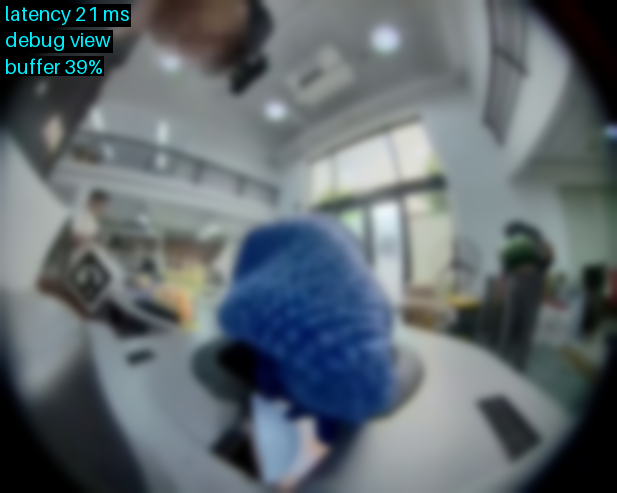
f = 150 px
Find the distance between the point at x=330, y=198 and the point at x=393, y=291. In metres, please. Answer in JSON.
{"estimate_m": 2.79}
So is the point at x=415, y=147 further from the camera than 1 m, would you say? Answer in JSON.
{"estimate": true}
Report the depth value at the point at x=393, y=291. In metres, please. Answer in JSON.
{"estimate_m": 2.64}
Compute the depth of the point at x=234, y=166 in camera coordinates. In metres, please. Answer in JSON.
{"estimate_m": 3.92}
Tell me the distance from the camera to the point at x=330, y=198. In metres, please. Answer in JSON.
{"estimate_m": 3.91}
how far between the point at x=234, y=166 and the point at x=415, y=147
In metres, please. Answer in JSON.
{"estimate_m": 4.92}
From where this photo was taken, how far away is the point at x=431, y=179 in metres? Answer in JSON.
{"estimate_m": 2.28}
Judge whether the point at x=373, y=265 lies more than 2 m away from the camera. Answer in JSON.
{"estimate": true}
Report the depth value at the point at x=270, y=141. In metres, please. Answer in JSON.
{"estimate_m": 4.73}
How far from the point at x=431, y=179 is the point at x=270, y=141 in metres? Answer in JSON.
{"estimate_m": 5.26}
